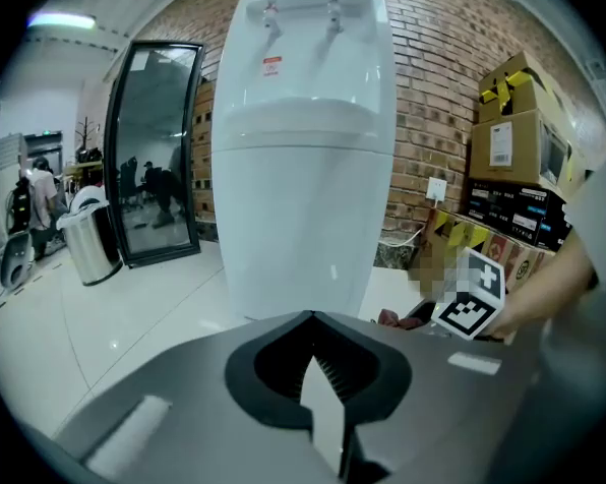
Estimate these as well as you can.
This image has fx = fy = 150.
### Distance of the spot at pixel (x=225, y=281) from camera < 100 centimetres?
yes

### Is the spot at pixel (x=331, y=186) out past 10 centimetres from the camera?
yes

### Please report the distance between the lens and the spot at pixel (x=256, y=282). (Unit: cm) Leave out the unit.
31.3

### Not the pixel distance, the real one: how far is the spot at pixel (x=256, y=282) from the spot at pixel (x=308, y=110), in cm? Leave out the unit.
31.4

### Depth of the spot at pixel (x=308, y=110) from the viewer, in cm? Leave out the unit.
15.8

